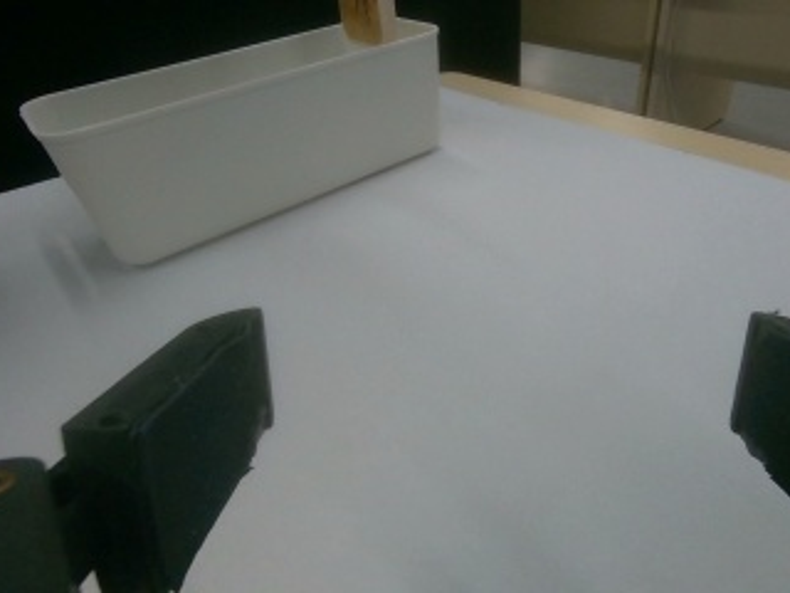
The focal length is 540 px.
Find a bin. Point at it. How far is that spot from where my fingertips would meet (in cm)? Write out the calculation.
Where the fingertips would meet: pixel (493, 327), depth ≈ 11.2 cm
Bin: pixel (235, 137), depth ≈ 34.3 cm
Forward = object depth − fingertip depth = 34.3 − 11.2 = 23.1 cm
Right of the fingertips ≈ -14.7 cm
Down from the fingertips ≈ -10.9 cm
Total distance = √(forward² + right² + down²) = √(23.1² + (-14.7)² + (-10.9)²) = 29.5 cm
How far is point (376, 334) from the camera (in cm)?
28.2
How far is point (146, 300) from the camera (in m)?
0.32
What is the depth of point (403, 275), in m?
0.32
